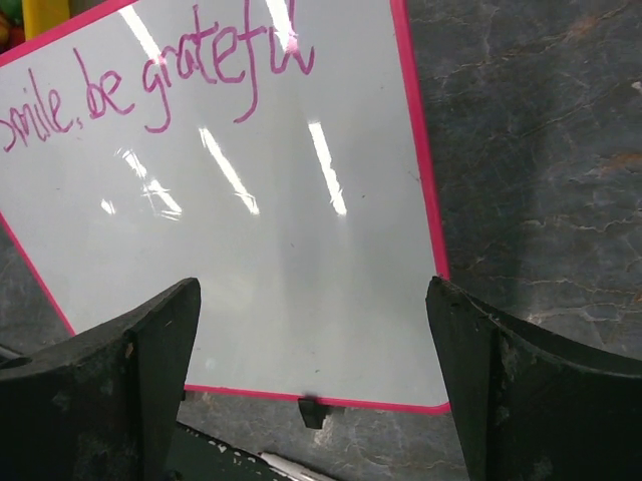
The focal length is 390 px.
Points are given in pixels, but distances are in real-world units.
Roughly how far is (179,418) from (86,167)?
248mm

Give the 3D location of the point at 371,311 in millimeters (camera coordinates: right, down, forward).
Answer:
(31, 41, 231)

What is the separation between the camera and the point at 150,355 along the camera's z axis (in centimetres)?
10.4

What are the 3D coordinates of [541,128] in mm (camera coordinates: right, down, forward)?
(154, -78, 270)

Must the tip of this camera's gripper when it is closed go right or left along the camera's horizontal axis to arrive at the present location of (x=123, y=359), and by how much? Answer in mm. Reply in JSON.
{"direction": "left", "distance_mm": 43}

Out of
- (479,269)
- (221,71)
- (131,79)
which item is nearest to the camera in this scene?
(221,71)

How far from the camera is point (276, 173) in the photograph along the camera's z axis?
0.685 ft

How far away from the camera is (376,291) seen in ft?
0.73

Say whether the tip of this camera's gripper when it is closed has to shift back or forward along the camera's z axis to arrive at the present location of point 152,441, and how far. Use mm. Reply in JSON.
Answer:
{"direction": "back", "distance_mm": 43}

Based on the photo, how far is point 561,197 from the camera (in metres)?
0.26

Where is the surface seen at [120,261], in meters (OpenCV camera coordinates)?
(-0.149, 0.015, 0.292)

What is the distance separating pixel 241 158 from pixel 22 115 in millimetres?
168

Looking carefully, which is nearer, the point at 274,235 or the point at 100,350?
the point at 100,350

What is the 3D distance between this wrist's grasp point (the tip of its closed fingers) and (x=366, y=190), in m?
0.07

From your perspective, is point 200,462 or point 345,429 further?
point 200,462

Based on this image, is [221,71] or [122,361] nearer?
[122,361]

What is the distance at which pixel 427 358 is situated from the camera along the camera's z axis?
0.23m

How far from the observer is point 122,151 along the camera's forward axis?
241mm

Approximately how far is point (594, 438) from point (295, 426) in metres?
0.30

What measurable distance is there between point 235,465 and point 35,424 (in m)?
0.33

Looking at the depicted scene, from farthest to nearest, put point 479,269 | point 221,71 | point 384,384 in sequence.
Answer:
point 479,269
point 384,384
point 221,71

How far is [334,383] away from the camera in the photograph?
0.27 m

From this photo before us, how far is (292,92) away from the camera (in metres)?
0.18

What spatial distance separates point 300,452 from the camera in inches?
12.59

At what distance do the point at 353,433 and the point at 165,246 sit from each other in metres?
0.20

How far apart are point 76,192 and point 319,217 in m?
0.18

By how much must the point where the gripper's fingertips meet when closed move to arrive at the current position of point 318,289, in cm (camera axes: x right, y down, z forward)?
(0.2, 1.1, 8.8)
